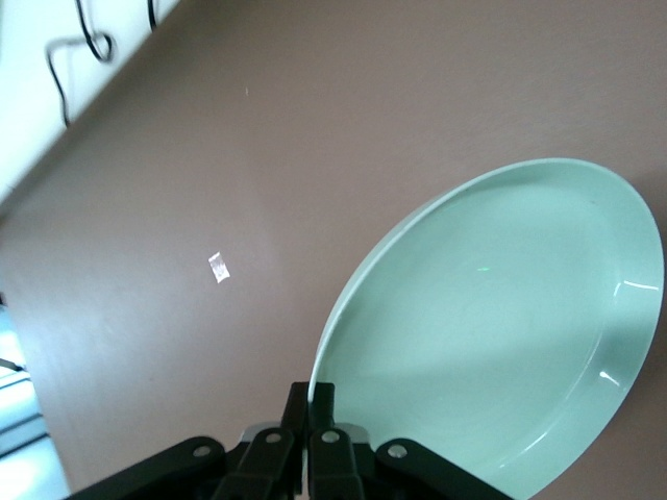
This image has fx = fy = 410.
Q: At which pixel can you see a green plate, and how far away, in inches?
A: <500, 333>, 7 in
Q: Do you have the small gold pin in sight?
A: no
